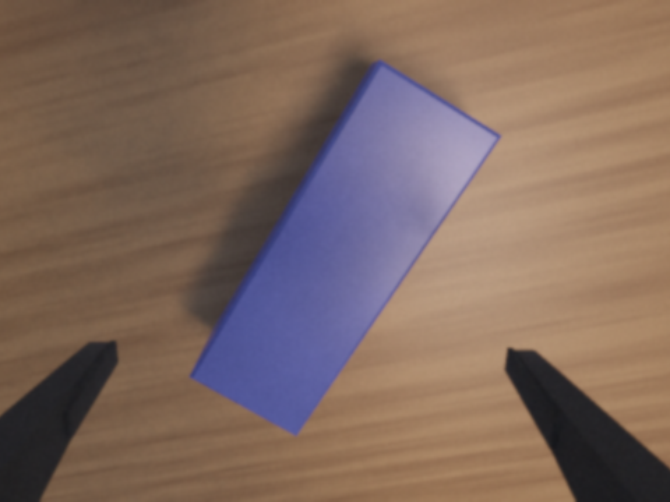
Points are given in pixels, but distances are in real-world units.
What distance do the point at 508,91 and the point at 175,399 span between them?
0.600 feet

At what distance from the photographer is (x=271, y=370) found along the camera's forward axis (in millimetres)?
208

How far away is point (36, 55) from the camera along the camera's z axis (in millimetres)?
221

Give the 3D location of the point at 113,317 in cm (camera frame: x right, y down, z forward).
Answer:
(-9.2, 2.8, 24.9)

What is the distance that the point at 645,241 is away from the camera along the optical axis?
240 millimetres

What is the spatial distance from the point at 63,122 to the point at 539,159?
180 mm

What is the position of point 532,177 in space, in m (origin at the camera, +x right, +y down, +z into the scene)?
(0.074, -0.027, 0.233)

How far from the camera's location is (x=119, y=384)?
257mm

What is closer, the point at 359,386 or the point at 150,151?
the point at 150,151

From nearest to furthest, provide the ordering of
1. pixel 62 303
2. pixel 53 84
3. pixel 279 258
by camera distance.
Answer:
pixel 279 258 → pixel 53 84 → pixel 62 303

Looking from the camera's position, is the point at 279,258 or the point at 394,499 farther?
the point at 394,499

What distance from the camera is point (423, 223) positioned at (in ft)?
0.637

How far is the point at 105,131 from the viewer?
228 millimetres

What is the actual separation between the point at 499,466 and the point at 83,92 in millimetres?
229

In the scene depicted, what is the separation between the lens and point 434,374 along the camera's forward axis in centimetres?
25.5

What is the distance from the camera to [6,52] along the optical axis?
0.220m

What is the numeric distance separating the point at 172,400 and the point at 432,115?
0.163 meters

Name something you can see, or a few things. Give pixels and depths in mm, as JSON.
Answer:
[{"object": "block", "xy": [342, 246], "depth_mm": 196}]
